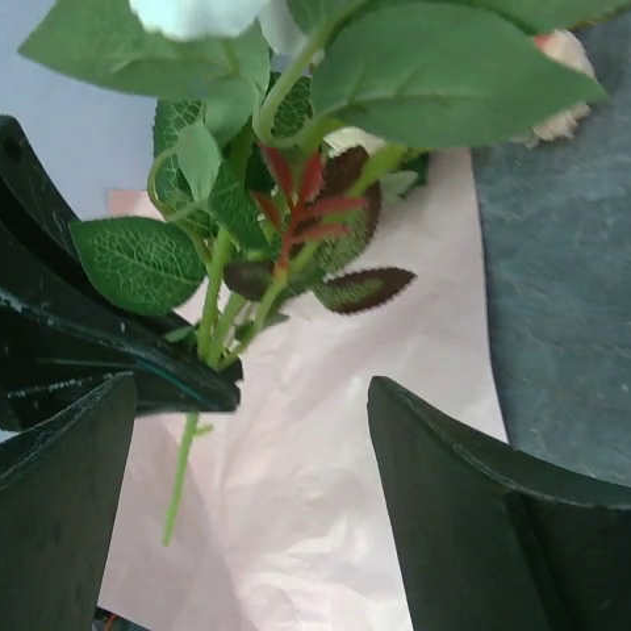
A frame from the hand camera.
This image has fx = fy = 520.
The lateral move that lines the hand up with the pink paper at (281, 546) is 2.2 centimetres to the right.
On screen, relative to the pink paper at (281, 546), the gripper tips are higher.
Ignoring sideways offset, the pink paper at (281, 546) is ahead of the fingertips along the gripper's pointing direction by 4.5 centimetres.
